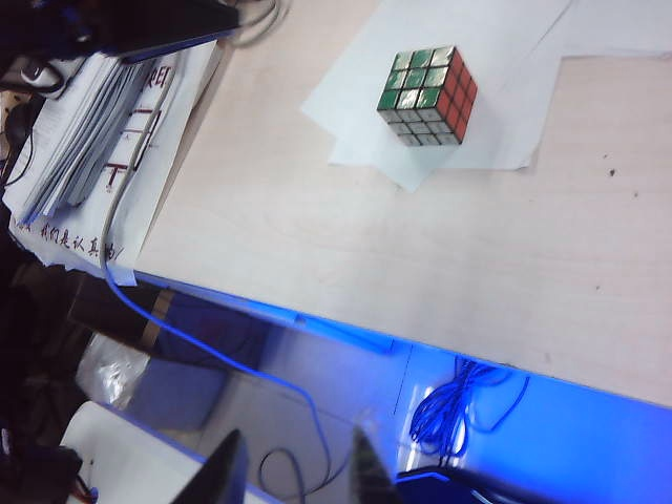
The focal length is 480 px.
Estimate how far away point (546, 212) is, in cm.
35.7
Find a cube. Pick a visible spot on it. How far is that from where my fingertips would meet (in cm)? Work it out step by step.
Where the fingertips would meet: pixel (297, 436), depth ~ 9.6 cm
Cube: pixel (425, 104), depth ~ 38.1 cm
Ahead = object depth - fingertip depth = 38.1 - 9.6 = 28.5 cm
Right of the fingertips ~ 7.6 cm
Down from the fingertips ~ -15.3 cm
Distance = sqrt(ahead**2 + right**2 + down**2) = sqrt(28.5**2 + 7.6**2 + (-15.3)**2) = 33.2 cm
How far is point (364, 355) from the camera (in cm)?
132.2
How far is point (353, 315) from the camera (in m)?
0.418
